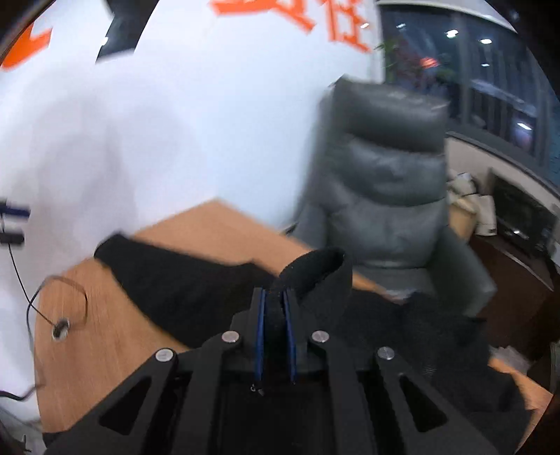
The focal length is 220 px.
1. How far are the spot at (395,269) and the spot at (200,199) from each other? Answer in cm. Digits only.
83.8
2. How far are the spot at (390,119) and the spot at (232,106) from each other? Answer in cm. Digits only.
59.5
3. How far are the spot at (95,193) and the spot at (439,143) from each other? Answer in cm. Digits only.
127.9
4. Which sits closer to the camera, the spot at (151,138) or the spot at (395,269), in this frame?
spot at (151,138)
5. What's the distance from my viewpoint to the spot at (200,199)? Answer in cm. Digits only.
75.2
